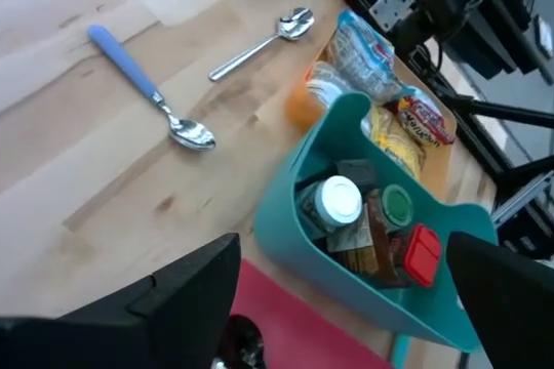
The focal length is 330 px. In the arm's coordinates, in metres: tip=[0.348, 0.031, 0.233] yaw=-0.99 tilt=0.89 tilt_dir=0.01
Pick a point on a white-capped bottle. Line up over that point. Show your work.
White-capped bottle: pixel (342, 200)
Going straight down, the gripper lands at: (178, 289)
Error right in the image ≈ 0.108 m
Error up in the image ≈ 0.076 m
Image right, in the arm's axes = (cos(yaw), sin(yaw)) = (cos(-0.99), sin(-0.99)) = (0.549, -0.836)
Image up, in the arm's axes = (-sin(yaw), cos(yaw)) = (0.836, 0.549)
Move = error right × image right + error up × image up = 0.108 × (0.549, -0.836) + 0.076 × (0.836, 0.549) = (0.123, -0.049) m
Goal = tip + move = (0.348, 0.031) + (0.123, -0.049) = (0.471, -0.018) m
Distance to move = √(0.123² + (-0.049)²) = 0.132 m
Already lined up (within 0.02 m)? 0.132 ≥ 0.02, so no
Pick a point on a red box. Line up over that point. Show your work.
Red box: pixel (421, 254)
Going straight down, the gripper lands at: (178, 289)
Error right in the image ≈ 0.241 m
Error up in the image ≈ 0.043 m
Image right, in the arm's axes = (cos(yaw), sin(yaw)) = (cos(-0.99), sin(-0.99)) = (0.549, -0.836)
Image up, in the arm's axes = (-sin(yaw), cos(yaw)) = (0.836, 0.549)
Move = error right × image right + error up × image up = 0.241 × (0.549, -0.836) + 0.043 × (0.836, 0.549) = (0.168, -0.178) m
Goal = tip + move = (0.348, 0.031) + (0.168, -0.178) = (0.516, -0.147) m
Distance to move = √(0.168² + (-0.178)²) = 0.245 m
Already lined up (within 0.02 m)? 0.245 ≥ 0.02, so no
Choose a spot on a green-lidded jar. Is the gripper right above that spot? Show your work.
Green-lidded jar: pixel (397, 205)
Going straight down, the gripper lands at: (178, 289)
Error right in the image ≈ 0.181 m
Error up in the image ≈ 0.085 m
Image right, in the arm's axes = (cos(yaw), sin(yaw)) = (cos(-0.99), sin(-0.99)) = (0.549, -0.836)
Image up, in the arm's axes = (-sin(yaw), cos(yaw)) = (0.836, 0.549)
Move = error right × image right + error up × image up = 0.181 × (0.549, -0.836) + 0.085 × (0.836, 0.549) = (0.170, -0.105) m
Goal = tip + move = (0.348, 0.031) + (0.170, -0.105) = (0.518, -0.074) m
Distance to move = √(0.170² + (-0.105)²) = 0.200 m
Lined up (within 0.02 m)? 0.200 ≥ 0.02, so no
